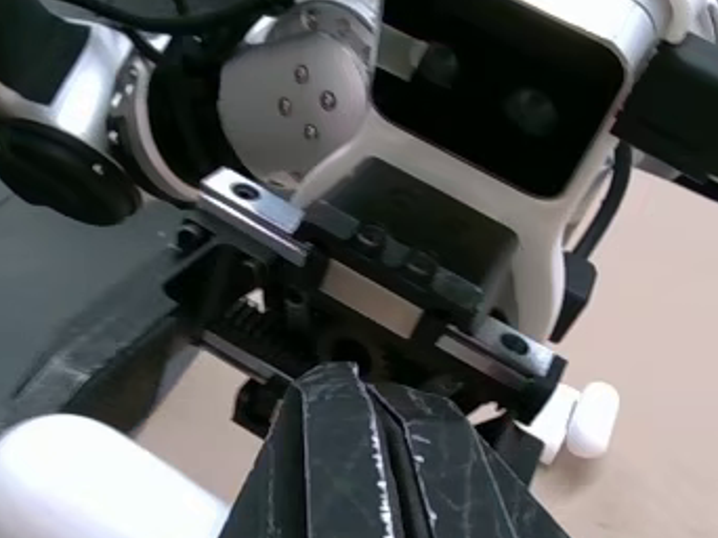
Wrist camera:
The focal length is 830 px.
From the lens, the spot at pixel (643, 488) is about 40.9 centimeters away.
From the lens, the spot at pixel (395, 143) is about 16.1 centimeters away.
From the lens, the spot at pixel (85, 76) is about 31.5 centimeters away.
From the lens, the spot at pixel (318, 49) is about 25.3 centimeters away.
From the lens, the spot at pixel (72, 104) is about 31.0 centimeters away.
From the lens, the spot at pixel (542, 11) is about 12.1 centimeters away.
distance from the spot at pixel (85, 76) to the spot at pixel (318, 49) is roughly 11.1 centimeters
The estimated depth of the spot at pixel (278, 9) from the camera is 26.1 centimeters.
